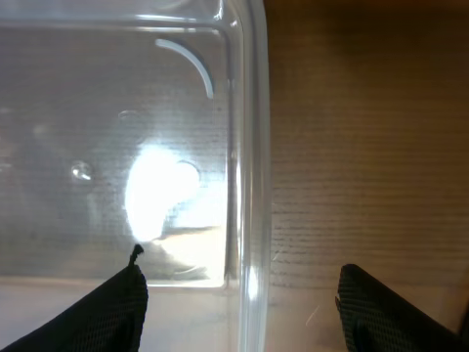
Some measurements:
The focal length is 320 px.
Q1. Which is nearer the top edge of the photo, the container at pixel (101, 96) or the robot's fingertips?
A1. the container at pixel (101, 96)

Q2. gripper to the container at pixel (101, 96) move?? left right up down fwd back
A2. 76 millimeters left / 39 millimeters up / 100 millimeters forward

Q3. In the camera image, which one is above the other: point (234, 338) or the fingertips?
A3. the fingertips

